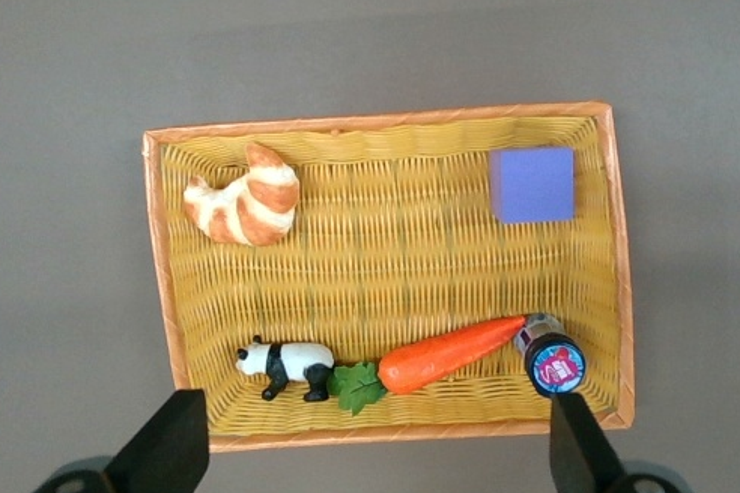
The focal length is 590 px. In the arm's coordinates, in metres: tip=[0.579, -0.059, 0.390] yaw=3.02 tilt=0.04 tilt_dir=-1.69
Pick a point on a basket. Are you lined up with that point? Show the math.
Basket: at (396, 256)
Spot straight below the gripper: (405, 252)
Gap right in the image ≈ -0.009 m
Gap up in the image ≈ -0.003 m
Image right, in the arm's axes = (cos(yaw), sin(yaw)) = (cos(3.02), sin(3.02)) = (-0.993, 0.121)
Image up, in the arm's axes = (-sin(yaw), cos(yaw)) = (-0.121, -0.993)
Move = gap right × image right + gap up × image up = -0.009 × (-0.993, 0.121) + (-0.003) × (-0.121, -0.993) = (0.009, 0.002) m
New position = tip + move = (0.579, -0.059) + (0.009, 0.002) = (0.588, -0.057) m
Distance to move = √(0.009² + 0.002²) = 0.009 m
Lined up (within 0.02 m)? 0.009 < 0.02, so yes
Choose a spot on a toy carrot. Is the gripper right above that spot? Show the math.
Toy carrot: at (418, 364)
Spot straight below the gripper: (405, 252)
Gap right in the image ≈ 0.010 m
Gap up in the image ≈ -0.100 m
Image right, in the arm's axes = (cos(yaw), sin(yaw)) = (cos(3.02), sin(3.02)) = (-0.993, 0.121)
Image up, in the arm's axes = (-sin(yaw), cos(yaw)) = (-0.121, -0.993)
Move = gap right × image right + gap up × image up = 0.010 × (-0.993, 0.121) + (-0.100) × (-0.121, -0.993) = (0.002, 0.101) m
New position = tip + move = (0.579, -0.059) + (0.002, 0.101) = (0.581, 0.042) m
Distance to move = √(0.002² + 0.101²) = 0.101 m
Lined up (within 0.02 m)? 0.101 ≥ 0.02, so no
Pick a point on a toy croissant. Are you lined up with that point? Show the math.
Toy croissant: at (248, 214)
Spot straight below the gripper: (405, 252)
Gap right in the image ≈ -0.133 m
Gap up in the image ≈ 0.042 m
Image right, in the arm's axes = (cos(yaw), sin(yaw)) = (cos(3.02), sin(3.02)) = (-0.993, 0.121)
Image up, in the arm's axes = (-sin(yaw), cos(yaw)) = (-0.121, -0.993)
Move = gap right × image right + gap up × image up = -0.133 × (-0.993, 0.121) + 0.042 × (-0.121, -0.993) = (0.127, -0.058) m
New position = tip + move = (0.579, -0.059) + (0.127, -0.058) = (0.706, -0.117) m
Distance to move = √(0.127² + (-0.058)²) = 0.140 m
Lined up (within 0.02 m)? 0.140 ≥ 0.02, so no
